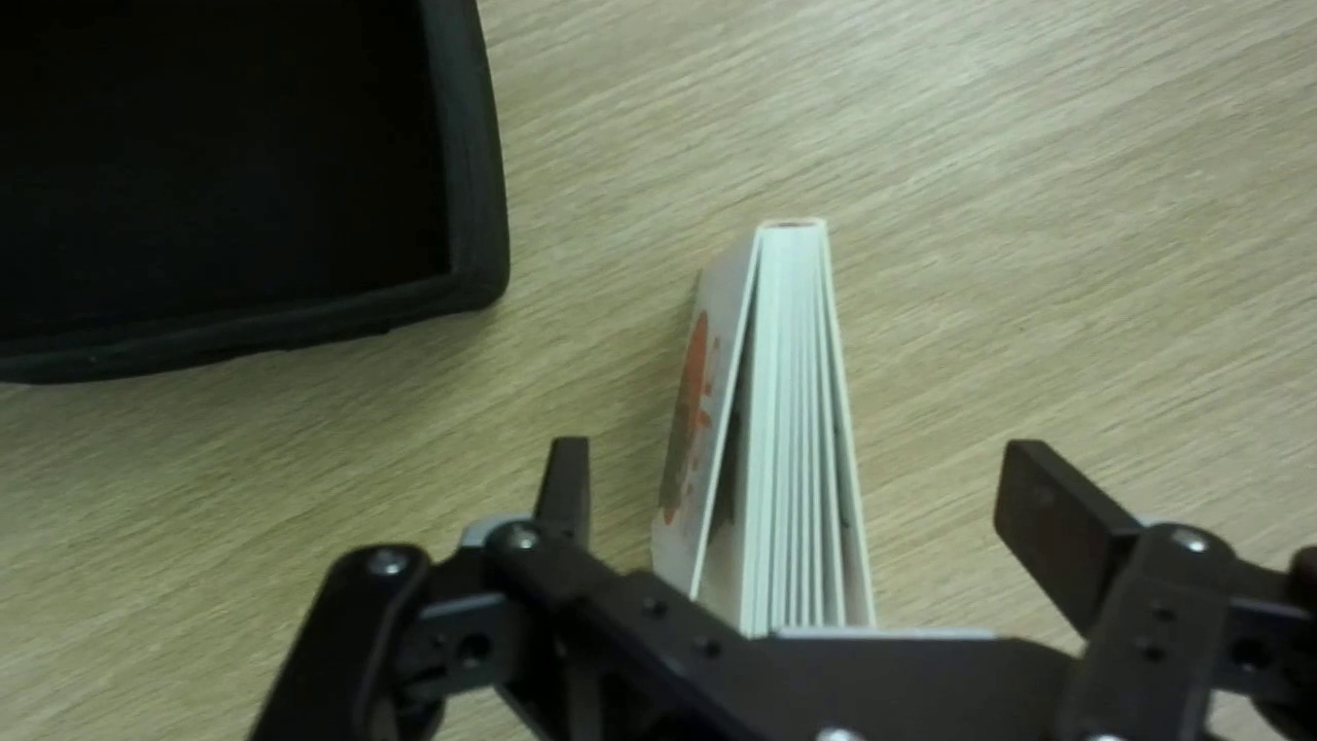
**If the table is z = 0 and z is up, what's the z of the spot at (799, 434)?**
It's 10.2 centimeters up.

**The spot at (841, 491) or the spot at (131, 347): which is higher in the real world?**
The spot at (841, 491) is higher.

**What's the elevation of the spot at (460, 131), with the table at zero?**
Its height is 5.5 centimeters.

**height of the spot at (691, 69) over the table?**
Its height is 0.0 centimeters.

